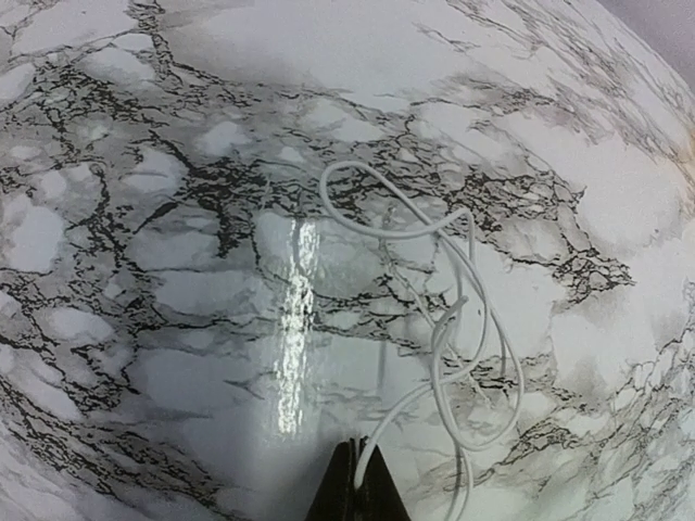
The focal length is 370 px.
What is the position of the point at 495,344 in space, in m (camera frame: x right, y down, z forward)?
(0.049, 0.027, 0.119)

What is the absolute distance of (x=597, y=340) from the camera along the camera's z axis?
13.7 cm

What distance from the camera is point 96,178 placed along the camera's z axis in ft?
0.30

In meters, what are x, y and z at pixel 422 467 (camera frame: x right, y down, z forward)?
(0.022, 0.063, 0.102)

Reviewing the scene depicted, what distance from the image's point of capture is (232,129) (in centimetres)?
10.9

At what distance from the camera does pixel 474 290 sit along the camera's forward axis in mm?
121

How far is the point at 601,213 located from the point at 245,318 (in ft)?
0.56

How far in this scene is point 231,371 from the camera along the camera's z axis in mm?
93

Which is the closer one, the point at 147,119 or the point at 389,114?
the point at 147,119

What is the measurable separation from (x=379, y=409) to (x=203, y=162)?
0.301ft

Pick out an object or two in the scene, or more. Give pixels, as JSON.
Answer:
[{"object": "thin white cable", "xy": [488, 326]}]

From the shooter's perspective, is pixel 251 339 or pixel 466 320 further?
pixel 466 320

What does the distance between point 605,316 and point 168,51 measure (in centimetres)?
21.4

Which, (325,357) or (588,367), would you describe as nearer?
(325,357)

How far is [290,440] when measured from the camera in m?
0.09

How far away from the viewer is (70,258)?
85 mm

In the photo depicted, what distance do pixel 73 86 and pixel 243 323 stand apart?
108 millimetres

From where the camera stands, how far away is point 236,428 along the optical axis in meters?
0.09
